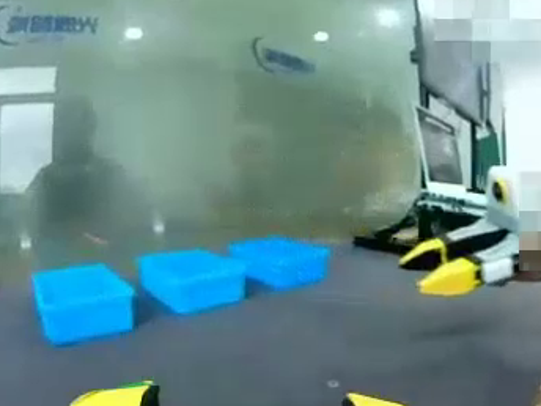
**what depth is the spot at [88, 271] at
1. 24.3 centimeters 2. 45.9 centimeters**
2.

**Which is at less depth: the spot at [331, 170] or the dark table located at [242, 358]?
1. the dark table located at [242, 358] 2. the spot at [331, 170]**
1.

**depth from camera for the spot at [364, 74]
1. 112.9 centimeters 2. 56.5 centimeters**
1.

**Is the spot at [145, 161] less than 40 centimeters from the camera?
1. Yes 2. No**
2.

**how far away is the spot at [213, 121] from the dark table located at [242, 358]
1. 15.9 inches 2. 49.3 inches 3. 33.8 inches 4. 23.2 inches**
4.

